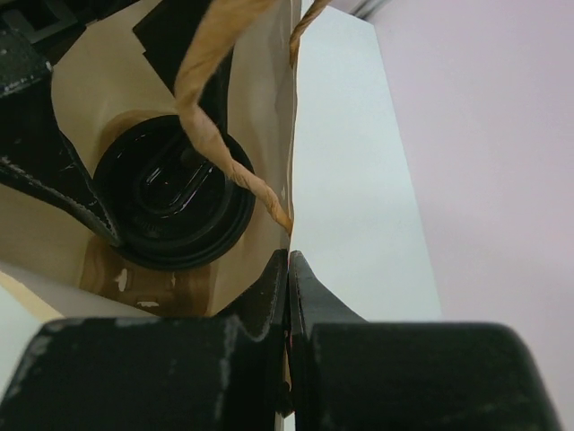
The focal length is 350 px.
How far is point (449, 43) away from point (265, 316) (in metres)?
0.671

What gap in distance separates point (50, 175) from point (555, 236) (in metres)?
0.584

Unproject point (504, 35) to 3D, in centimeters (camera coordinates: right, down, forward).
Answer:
(32.9, -26.8, 53.3)

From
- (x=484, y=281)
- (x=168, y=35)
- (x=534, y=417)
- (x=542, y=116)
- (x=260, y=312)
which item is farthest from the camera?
(x=484, y=281)

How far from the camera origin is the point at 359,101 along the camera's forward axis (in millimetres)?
661

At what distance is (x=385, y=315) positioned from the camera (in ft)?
1.834

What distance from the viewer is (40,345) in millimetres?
34

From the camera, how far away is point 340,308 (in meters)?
0.087

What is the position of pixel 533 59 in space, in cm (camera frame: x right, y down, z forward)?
(35.2, -21.8, 50.3)

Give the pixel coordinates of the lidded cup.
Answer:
[175,193]

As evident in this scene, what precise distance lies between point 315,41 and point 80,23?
57.3 centimetres

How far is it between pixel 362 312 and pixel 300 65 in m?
0.418

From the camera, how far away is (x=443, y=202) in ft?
2.042

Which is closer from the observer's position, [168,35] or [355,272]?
[168,35]

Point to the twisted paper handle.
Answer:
(215, 63)

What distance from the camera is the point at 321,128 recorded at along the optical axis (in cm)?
59.0

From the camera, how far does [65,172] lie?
5.44 inches

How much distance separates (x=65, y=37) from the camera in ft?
0.442

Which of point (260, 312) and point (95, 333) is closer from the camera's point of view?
point (95, 333)
